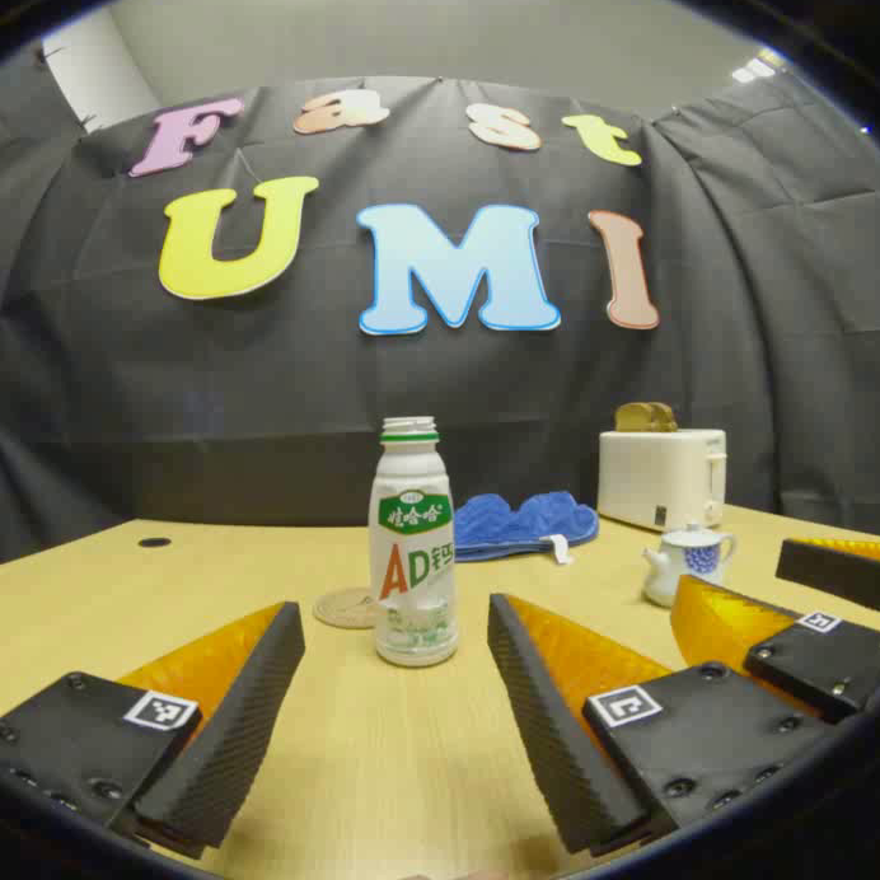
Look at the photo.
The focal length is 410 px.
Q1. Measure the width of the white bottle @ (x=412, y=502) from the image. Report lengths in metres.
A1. 0.054

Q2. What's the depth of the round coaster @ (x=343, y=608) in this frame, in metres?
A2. 0.358

